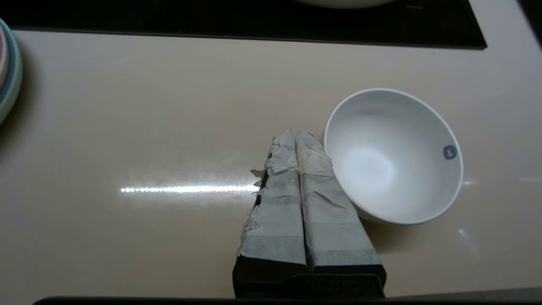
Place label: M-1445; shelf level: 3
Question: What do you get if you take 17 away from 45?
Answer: Taking 17 away from 45 leaves 28.

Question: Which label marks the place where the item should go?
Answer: M-1445

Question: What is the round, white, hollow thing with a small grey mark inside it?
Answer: It is a bowl.

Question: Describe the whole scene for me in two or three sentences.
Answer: A glossy cream counter fills most of the view, with a streak of light reflected on it and a white bowl on the right next to my taped gripper fingers. Along the top is a black, glossy panel that looks like a cooktop, with part of a pale object on it. The edge of some rounded dishware with a bluish rim shows at the left.

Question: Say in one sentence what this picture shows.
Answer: My gripper, with its two fingers wrapped in worn pale tape, is beside a white bowl on a light, shiny counter.

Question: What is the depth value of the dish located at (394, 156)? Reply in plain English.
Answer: That's 266mm.

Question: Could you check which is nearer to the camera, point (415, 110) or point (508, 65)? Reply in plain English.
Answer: Point (415, 110) is closest.

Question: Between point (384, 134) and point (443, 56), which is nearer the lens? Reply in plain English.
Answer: Point (384, 134) is the nearer one.

